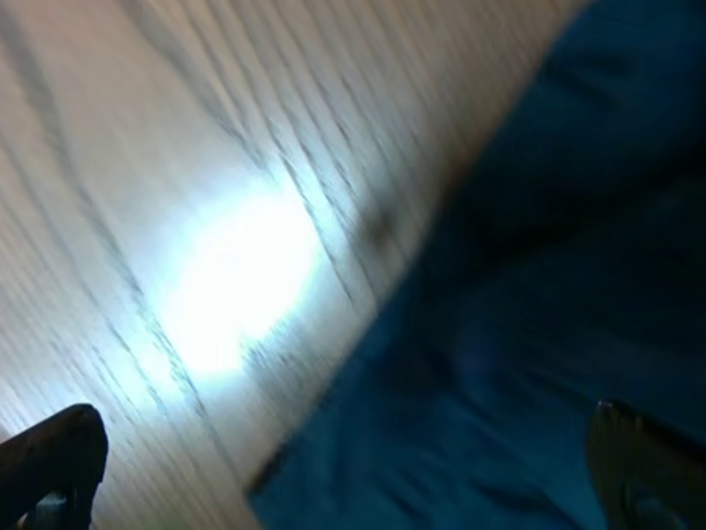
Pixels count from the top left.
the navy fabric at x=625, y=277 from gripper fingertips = 10cm.
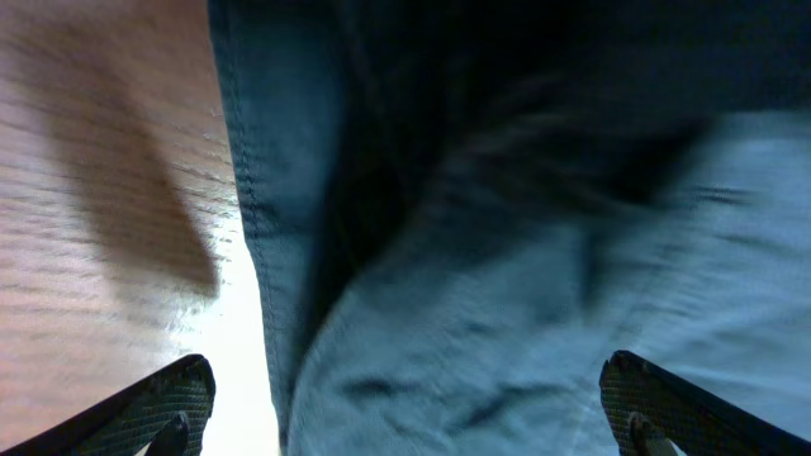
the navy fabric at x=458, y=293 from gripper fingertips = 4cm.
